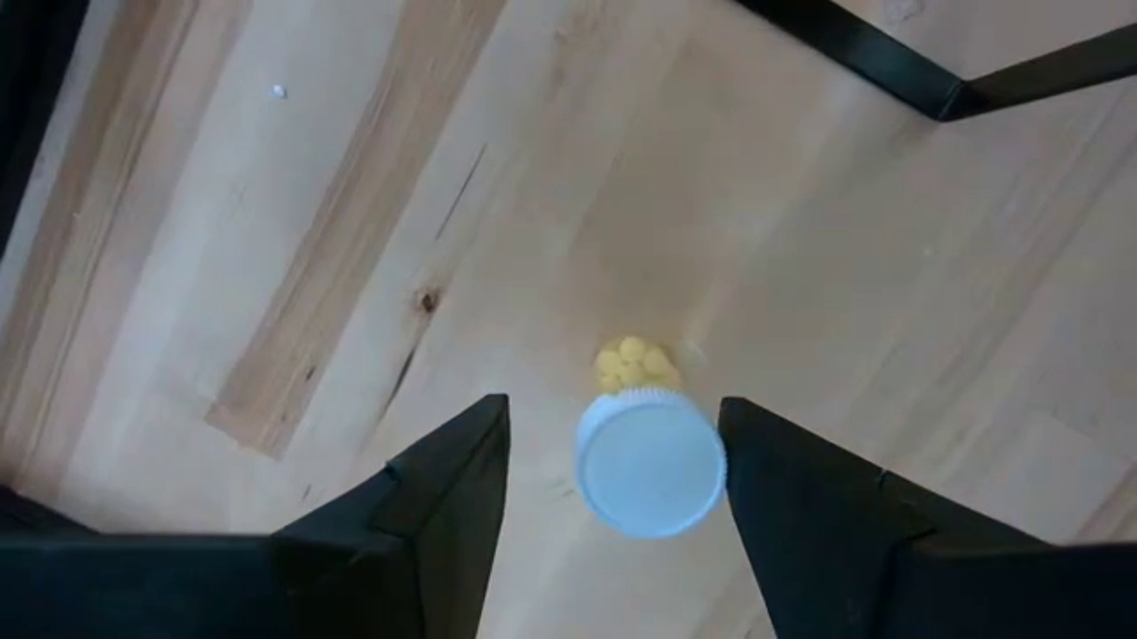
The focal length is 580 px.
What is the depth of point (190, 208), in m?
0.161
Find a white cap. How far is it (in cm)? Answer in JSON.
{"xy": [649, 444], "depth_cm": 9.4}
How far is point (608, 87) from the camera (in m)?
0.149
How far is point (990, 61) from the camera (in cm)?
14.3
